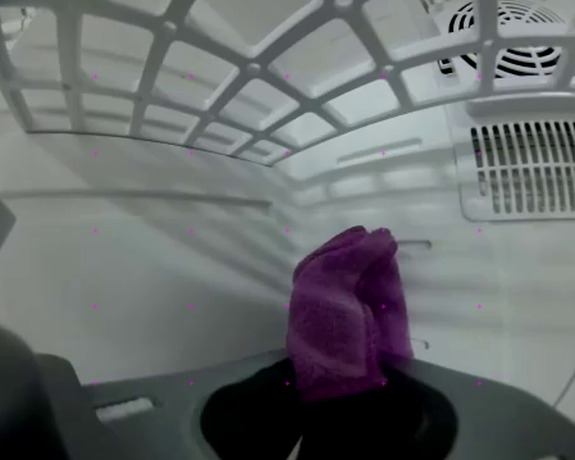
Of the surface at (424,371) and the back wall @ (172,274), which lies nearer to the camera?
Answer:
surface at (424,371)
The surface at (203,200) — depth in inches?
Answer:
4.4
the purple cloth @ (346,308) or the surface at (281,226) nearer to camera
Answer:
purple cloth @ (346,308)
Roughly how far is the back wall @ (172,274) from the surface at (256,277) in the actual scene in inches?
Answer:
2.1
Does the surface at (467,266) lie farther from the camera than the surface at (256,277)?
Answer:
nope
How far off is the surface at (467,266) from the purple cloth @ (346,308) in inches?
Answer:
2.6
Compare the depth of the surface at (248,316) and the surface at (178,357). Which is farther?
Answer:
surface at (248,316)
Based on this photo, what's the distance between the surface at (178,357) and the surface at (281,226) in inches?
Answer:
4.2
